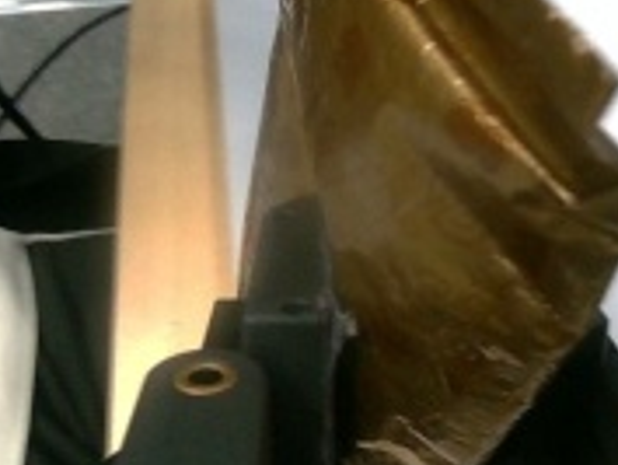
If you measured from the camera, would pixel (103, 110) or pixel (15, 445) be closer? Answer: Pixel (15, 445)
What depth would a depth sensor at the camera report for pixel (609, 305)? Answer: 300 mm
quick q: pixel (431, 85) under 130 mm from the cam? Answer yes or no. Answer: Yes
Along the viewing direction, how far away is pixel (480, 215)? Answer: 62 mm
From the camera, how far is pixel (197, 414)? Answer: 67 mm
